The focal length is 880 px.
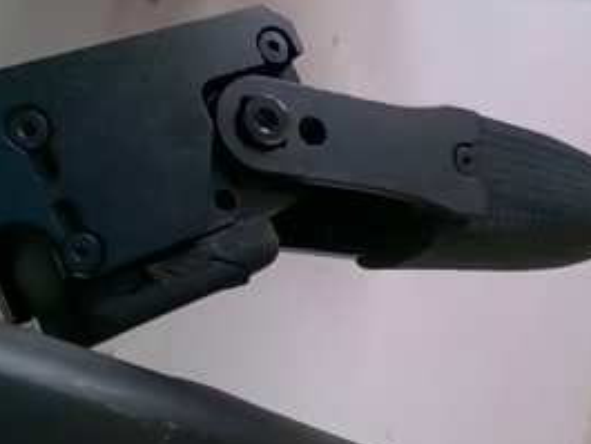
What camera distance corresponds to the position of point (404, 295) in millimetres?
381

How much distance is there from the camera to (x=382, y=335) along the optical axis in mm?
372

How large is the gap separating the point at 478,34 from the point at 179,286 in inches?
14.01

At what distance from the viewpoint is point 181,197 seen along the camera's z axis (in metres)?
0.086

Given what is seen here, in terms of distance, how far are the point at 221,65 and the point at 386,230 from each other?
1.13 inches

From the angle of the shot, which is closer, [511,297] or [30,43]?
[30,43]

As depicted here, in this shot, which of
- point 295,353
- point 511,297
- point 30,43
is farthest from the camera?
point 511,297

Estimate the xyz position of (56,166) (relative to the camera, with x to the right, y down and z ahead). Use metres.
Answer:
(-0.022, -0.005, 0.081)

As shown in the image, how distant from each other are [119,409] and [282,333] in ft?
0.831

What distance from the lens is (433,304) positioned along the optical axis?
0.402 m

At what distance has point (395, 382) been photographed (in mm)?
386

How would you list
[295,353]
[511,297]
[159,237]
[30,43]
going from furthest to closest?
[511,297] → [295,353] → [30,43] → [159,237]

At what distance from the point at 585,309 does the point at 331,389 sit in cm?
27.8

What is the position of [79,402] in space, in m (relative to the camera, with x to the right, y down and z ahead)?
(-0.016, 0.013, 0.064)

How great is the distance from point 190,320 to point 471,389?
215 mm

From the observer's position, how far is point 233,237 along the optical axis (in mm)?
89

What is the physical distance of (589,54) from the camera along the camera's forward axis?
0.535 metres

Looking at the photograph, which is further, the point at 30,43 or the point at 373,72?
the point at 373,72

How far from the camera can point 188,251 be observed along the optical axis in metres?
0.087

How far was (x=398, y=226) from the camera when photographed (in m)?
0.104

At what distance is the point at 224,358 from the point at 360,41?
0.132 metres

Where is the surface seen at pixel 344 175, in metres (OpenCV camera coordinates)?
(0.005, -0.005, 0.094)

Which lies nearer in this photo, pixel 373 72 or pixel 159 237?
pixel 159 237
